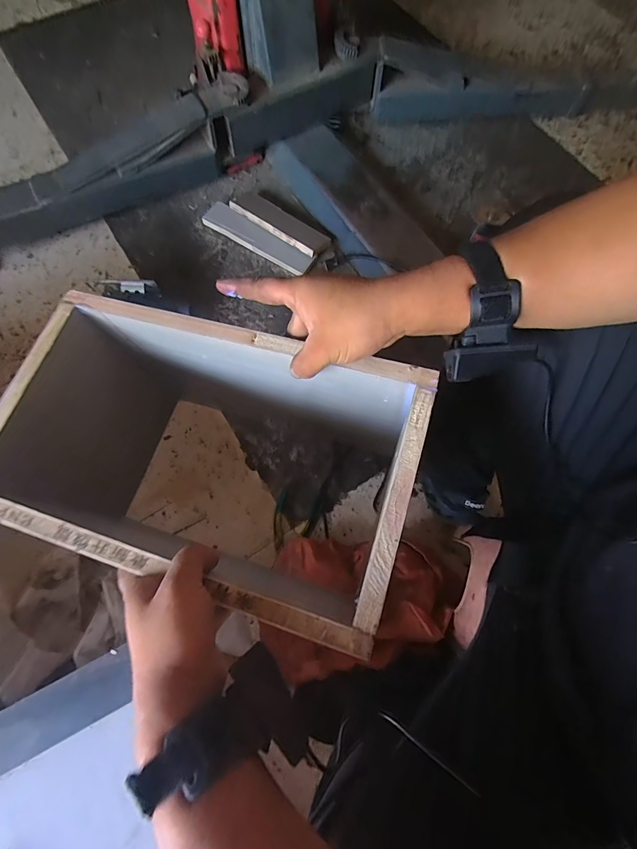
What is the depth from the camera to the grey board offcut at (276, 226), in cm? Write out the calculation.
Edge pixels: (236, 196), (325, 250)
Real span across the view ≈ 24.8 cm
Span in the image = √((325 - 236)² + (250 - 196)²) = 104 px
Focal length ≈ 390 px
Distance from the camera = focal length × real span / span in the image = 390 × 24.8 / 104 = 93.0 cm
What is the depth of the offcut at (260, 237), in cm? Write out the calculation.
Edge pixels: (208, 209), (308, 269)
Real span across the view ≈ 27.4 cm
Span in the image = √((308 - 208)² + (269 - 209)²) = 117 px
Distance from the camera = focal length × real span / span in the image = 390 × 27.4 / 117 = 91.3 cm
